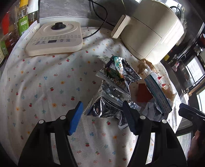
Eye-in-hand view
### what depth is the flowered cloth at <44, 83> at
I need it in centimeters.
About 12.6 cm.

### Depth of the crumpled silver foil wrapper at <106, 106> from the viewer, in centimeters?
About 12.4 cm.

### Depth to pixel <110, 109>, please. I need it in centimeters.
About 12.4 cm.

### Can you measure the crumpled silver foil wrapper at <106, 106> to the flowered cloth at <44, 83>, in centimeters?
About 12.6 cm.

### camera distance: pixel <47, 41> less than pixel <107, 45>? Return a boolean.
True

